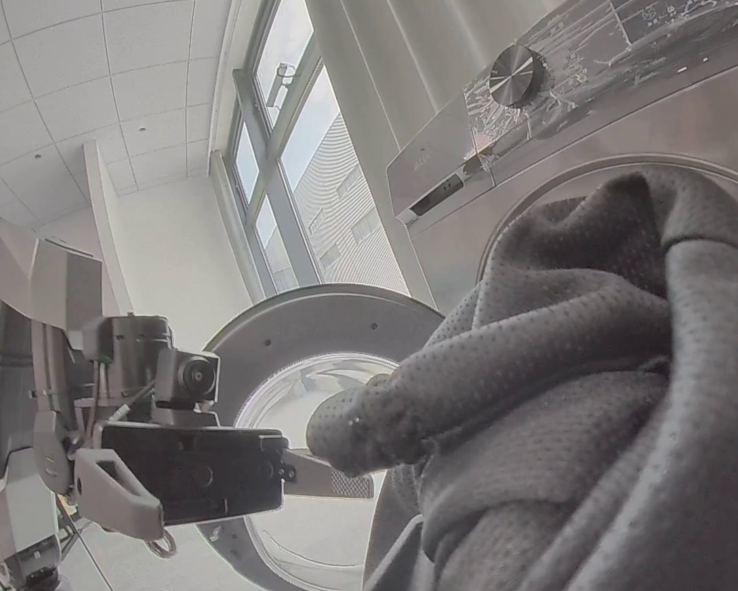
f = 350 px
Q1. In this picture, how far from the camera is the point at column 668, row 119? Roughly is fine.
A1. Around 18 centimetres

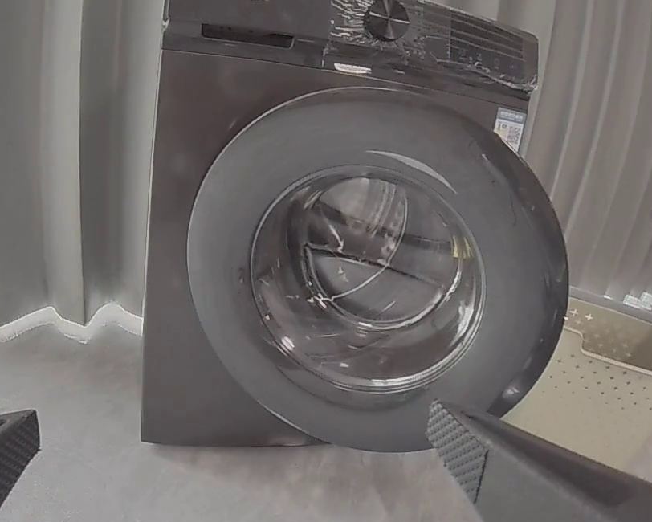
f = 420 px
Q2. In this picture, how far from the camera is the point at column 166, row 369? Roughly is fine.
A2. Around 66 centimetres

